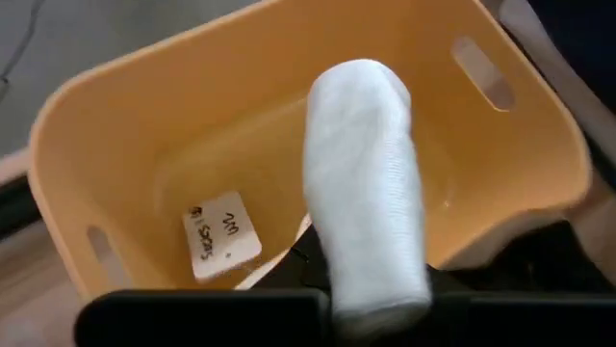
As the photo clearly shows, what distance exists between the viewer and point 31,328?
6.43 inches

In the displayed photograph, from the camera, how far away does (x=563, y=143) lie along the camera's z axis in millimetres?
146

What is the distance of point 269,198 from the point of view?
19.4 centimetres

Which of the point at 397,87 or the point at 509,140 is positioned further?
the point at 509,140

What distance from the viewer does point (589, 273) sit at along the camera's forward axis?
18.4cm

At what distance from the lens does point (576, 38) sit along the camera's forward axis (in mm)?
201

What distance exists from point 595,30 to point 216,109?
0.234 meters

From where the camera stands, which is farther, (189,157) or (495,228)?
(189,157)

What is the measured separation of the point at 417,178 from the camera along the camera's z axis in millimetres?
78

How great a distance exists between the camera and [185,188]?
0.618ft

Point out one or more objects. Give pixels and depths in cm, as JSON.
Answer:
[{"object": "white cloth", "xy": [366, 173], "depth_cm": 7.4}, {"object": "bin", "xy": [116, 125], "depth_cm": 13.4}, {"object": "paper tag", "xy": [221, 236], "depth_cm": 18.2}]

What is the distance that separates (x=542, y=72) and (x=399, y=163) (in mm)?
245

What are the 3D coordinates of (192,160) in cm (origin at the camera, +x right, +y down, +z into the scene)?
(-7.3, -1.0, 19.1)

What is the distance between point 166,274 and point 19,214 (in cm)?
9.7

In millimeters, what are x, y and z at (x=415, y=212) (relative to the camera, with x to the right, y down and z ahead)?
(24, 8, 71)

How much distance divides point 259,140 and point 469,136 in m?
0.133

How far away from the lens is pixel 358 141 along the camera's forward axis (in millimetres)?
81

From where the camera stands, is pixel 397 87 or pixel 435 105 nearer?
pixel 397 87
